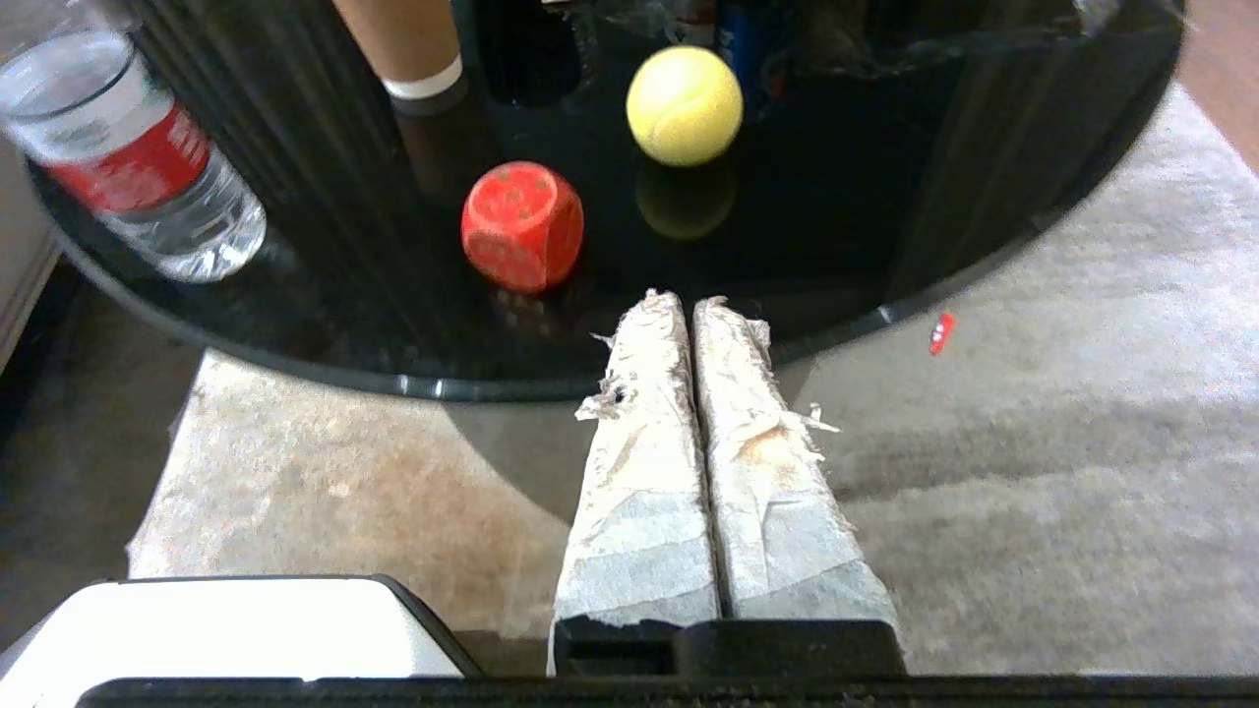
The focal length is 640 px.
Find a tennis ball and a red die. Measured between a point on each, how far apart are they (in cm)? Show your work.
Tennis ball: at (685, 106), depth ~ 34.1 cm
Red die: at (522, 226), depth ~ 30.9 cm
Difference in the image plane ~ 10.9 cm
Depth difference = 34.1 - 30.9 = 3.2 cm
Total distance = sqrt(difference in the image plane**2 + depth difference**2) = sqrt(10.9**2 + 3.2**2) = 11.4 cm
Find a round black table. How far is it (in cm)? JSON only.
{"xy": [325, 344], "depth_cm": 34.2}
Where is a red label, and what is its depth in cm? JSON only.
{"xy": [127, 167], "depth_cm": 30.0}
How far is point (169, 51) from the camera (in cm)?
50.0
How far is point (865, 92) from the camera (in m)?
0.415
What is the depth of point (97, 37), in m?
0.279
